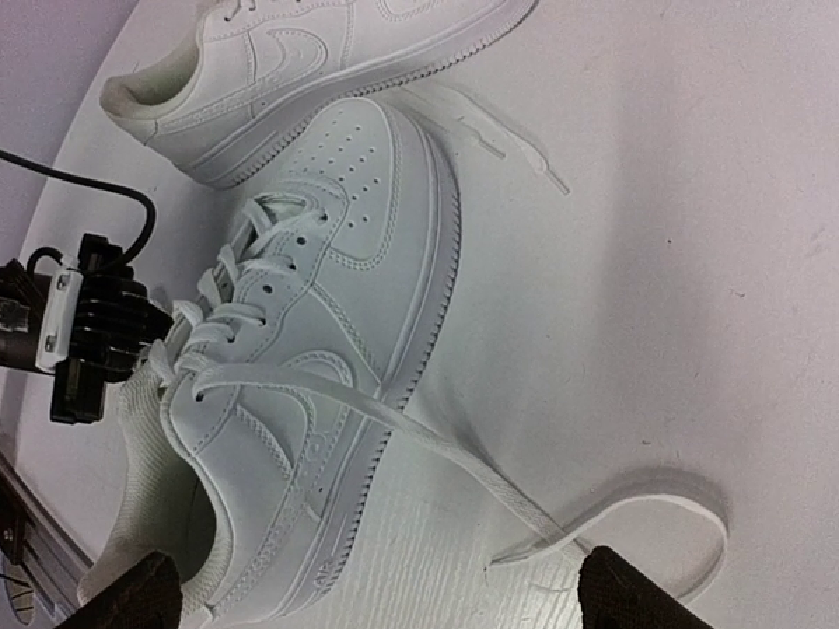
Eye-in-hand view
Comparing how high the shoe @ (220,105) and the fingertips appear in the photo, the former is higher.
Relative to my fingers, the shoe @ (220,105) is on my left.
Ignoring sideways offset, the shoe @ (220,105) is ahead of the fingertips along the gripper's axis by 9.2 inches.
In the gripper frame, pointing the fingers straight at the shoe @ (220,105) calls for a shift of 3.9 inches left and 3.9 inches up.
